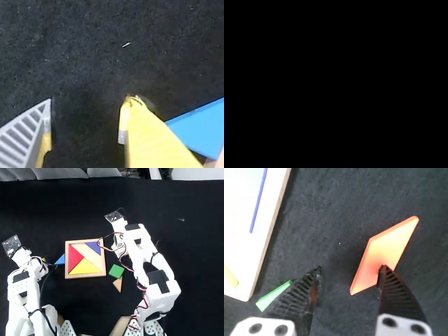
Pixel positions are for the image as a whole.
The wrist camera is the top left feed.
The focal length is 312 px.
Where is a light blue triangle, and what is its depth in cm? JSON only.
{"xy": [206, 124], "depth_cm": 15.0}
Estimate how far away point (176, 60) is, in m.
0.155
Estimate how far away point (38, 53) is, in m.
0.148
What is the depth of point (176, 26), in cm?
15.6
